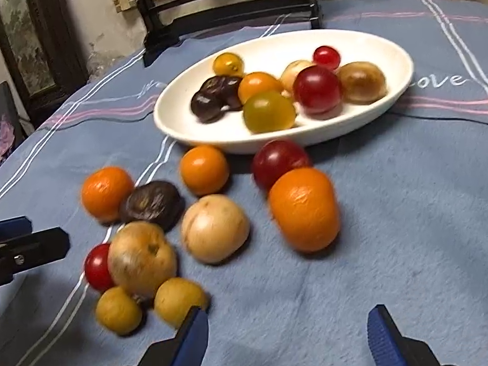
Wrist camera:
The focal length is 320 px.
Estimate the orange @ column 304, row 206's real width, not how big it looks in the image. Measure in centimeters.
3.2
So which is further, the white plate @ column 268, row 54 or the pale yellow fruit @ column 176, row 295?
white plate
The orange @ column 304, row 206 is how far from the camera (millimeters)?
156
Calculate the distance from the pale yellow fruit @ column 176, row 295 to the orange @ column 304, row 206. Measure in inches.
3.1
